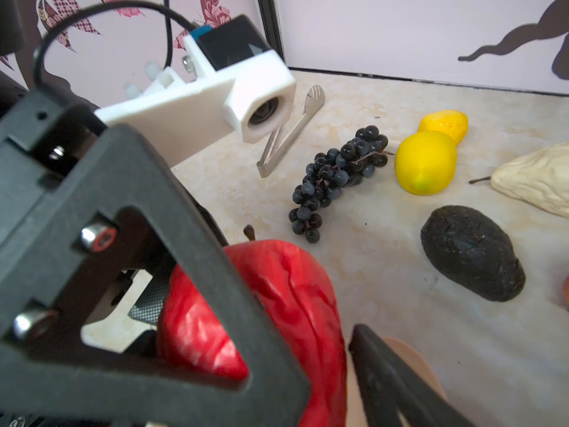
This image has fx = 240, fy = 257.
Can you see whether the spot at pixel (486, 399) or the spot at pixel (304, 325) is farther from the camera?
The spot at pixel (486, 399)

Can you see whether the spot at pixel (173, 360) or the spot at pixel (398, 174) is farther from the camera?
The spot at pixel (398, 174)

Can you see whether the spot at pixel (302, 311) or the spot at pixel (506, 33) is farther from the camera?
The spot at pixel (506, 33)

Need depth of the spot at pixel (356, 183) from the camera. Answer in centimetres.
35.4 centimeters

Between the spot at pixel (486, 399) and the spot at pixel (506, 33), what's the distance? Answer in centimetres.
48.8 centimeters

